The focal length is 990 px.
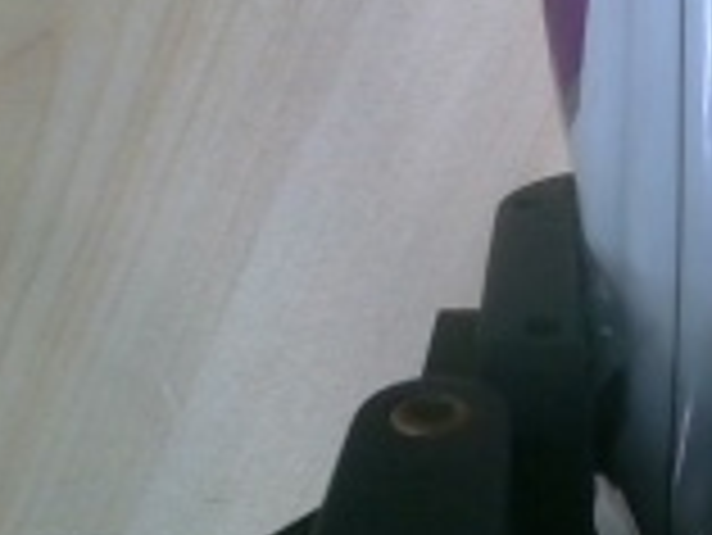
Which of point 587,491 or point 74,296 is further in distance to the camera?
point 74,296

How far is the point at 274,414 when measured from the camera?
0.579ft

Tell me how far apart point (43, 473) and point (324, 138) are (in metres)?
0.075

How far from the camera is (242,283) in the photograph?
0.581ft

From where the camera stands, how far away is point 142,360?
0.593ft

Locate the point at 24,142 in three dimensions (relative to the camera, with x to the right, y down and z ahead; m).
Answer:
(-0.056, -0.022, 0.184)

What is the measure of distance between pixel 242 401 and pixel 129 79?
2.32 inches

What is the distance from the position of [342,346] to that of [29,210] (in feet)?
0.194

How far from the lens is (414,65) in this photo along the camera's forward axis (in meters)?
0.170

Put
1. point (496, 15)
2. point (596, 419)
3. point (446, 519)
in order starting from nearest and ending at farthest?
point (446, 519)
point (596, 419)
point (496, 15)

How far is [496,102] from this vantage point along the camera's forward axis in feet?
0.549

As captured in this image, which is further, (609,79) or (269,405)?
(269,405)

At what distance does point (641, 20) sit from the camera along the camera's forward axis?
7.5 centimetres

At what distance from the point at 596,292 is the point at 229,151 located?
0.106 meters

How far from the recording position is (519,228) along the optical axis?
3.56 inches

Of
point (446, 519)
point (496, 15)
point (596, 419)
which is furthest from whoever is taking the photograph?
point (496, 15)

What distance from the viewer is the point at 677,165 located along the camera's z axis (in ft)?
0.250

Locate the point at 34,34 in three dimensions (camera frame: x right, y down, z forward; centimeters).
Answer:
(-5.5, -4.1, 18.3)

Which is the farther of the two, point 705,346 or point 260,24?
point 260,24

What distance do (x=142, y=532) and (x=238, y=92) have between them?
77 millimetres

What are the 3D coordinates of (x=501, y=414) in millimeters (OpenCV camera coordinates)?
(11, 11, 71)

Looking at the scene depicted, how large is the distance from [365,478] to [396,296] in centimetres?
10.6

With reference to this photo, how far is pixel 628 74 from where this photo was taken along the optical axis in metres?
0.076
